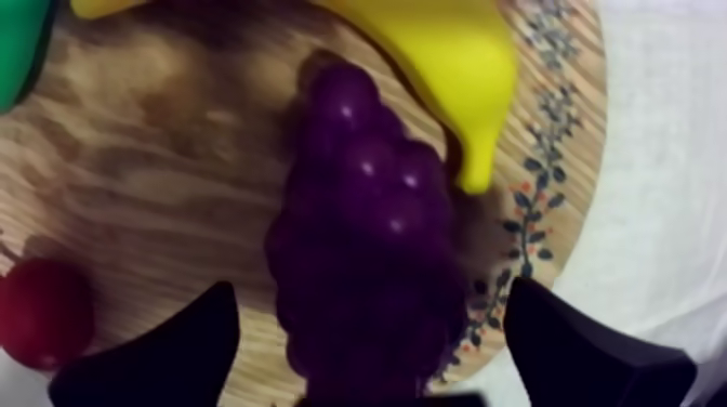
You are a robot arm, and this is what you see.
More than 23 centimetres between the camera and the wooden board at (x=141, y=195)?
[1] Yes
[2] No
2
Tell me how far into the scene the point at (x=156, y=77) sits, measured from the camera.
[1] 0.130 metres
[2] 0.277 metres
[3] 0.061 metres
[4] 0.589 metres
1
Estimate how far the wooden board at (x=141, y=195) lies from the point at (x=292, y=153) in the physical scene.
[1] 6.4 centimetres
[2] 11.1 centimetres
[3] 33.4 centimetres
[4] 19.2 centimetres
1
